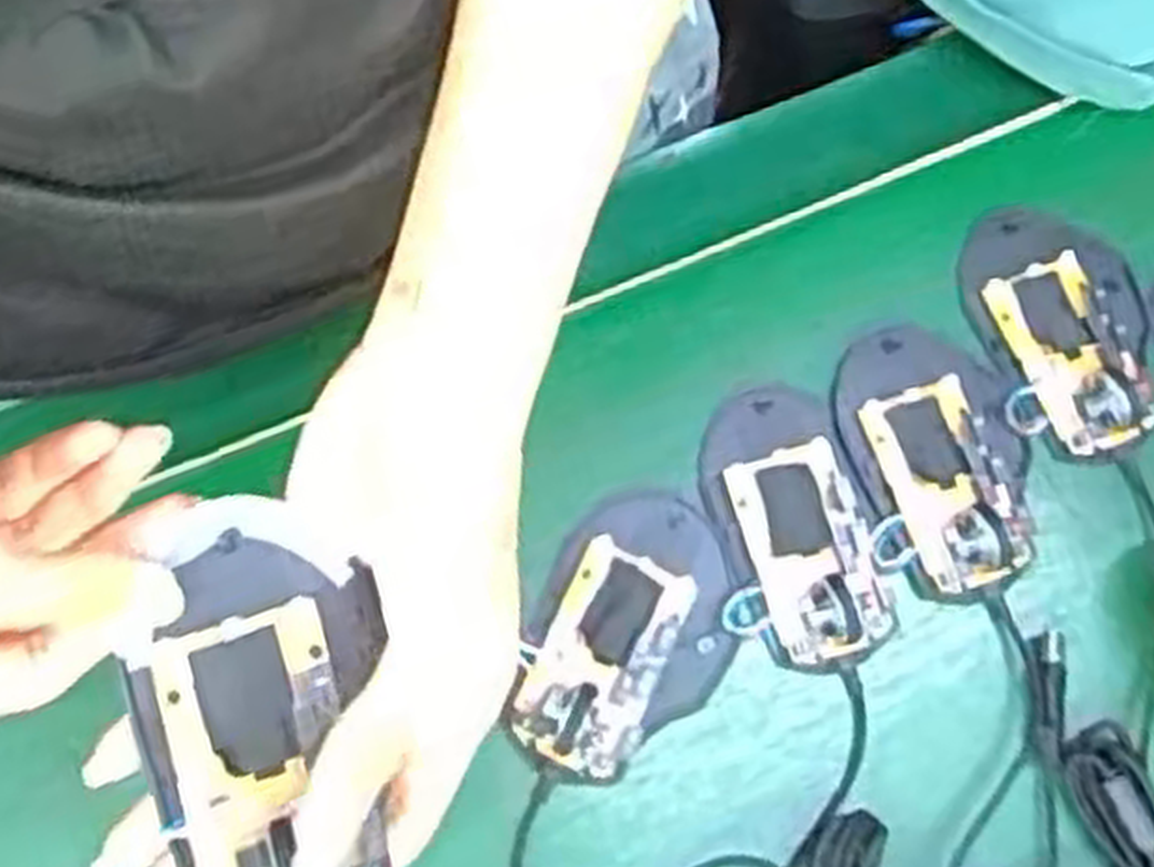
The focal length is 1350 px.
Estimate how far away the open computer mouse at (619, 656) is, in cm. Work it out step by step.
Opposite edges: (690, 503), (563, 781)
Physical size: about 11.5 cm
Size in pixels = sqrt((690 - 563)^2 + (781 - 503)^2) = 306 px
Depth = focal length * physical size / size in pixels = 1350 * 11.5 / 306 = 50.7 cm
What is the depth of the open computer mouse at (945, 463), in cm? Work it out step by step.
Opposite edges: (888, 327), (994, 597)
Physical size: about 11.7 cm
Size in pixels = sqrt((994 - 888)^2 + (597 - 327)^2) = 290 px
Depth = focal length * physical size / size in pixels = 1350 * 11.7 / 290 = 54.5 cm
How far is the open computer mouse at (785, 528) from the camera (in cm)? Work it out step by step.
Opposite edges: (741, 393), (847, 670)
Physical size: about 11.5 cm
Size in pixels = sqrt((847 - 741)^2 + (670 - 393)^2) = 297 px
Depth = focal length * physical size / size in pixels = 1350 * 11.5 / 297 = 52.3 cm
